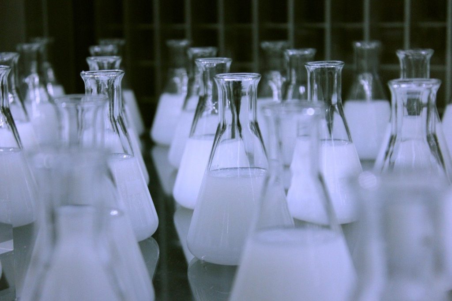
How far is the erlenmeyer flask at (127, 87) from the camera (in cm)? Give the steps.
Endpoints: (101, 38), (143, 133)
Real size ≈ 17.7 cm
Size in pixels = √((143 − 101)² + (133 − 38)²) = 104 px
Focal length ≈ 1170 px
Distance = focal length × real size / size in pixels = 1170 × 17.7 / 104 = 199.1 cm
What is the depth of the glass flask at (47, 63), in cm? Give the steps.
Endpoints: (39, 36), (60, 96)
Real size ≈ 10.7 cm
Size in pixels = √((60 − 39)² + (96 − 36)²) = 64 px
Distance = focal length × real size / size in pixels = 1170 × 10.7 / 64 = 195.6 cm
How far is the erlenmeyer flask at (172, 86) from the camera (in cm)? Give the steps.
Endpoints: (181, 39), (162, 145)
Real size ≈ 17.2 cm
Size in pixels = √((181 − 162)² + (145 − 39)²) = 108 px
Distance = focal length × real size / size in pixels = 1170 × 17.2 / 108 = 186.3 cm
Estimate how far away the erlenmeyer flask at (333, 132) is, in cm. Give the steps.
Endpoints: (321, 60), (349, 223)
Real size ≈ 16.6 cm
Size in pixels = √((349 − 321)² + (223 − 60)²) = 165 px
Distance = focal length × real size / size in pixels = 1170 × 16.6 / 165 = 117.7 cm
